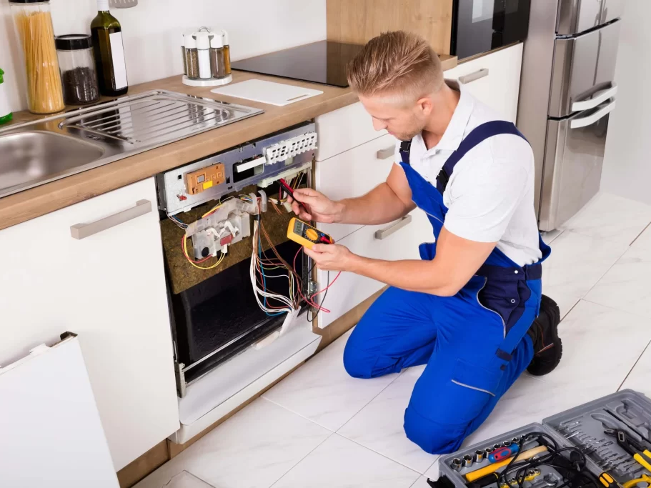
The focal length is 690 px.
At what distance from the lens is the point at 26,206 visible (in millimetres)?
1275

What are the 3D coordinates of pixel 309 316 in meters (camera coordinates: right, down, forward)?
(-0.05, 0.23, 2.26)

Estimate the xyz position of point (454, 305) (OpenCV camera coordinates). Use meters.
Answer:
(0.36, 0.17, 1.94)

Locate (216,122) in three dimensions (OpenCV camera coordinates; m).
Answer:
(-0.27, -0.30, 1.73)

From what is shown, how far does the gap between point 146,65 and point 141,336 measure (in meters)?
0.93

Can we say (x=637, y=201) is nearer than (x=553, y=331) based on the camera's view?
No

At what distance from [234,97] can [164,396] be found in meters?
0.84

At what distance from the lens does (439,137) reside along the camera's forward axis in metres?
1.73

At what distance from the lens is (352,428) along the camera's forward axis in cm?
203

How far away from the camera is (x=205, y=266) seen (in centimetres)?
182

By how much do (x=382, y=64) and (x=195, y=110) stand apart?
0.57 meters

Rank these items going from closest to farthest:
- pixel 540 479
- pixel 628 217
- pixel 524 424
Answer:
pixel 540 479, pixel 524 424, pixel 628 217

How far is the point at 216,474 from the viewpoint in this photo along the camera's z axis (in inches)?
73.4

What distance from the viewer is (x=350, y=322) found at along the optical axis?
253cm

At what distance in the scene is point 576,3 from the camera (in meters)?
2.64

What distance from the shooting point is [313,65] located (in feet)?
7.73

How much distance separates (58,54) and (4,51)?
0.42 ft

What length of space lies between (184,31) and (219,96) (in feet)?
1.12

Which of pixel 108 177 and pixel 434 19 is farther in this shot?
pixel 434 19

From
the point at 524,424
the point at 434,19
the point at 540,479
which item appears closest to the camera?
the point at 540,479

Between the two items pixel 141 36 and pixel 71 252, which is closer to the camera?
pixel 71 252

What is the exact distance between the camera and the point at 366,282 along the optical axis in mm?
2422

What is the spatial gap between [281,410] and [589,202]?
2.15 meters
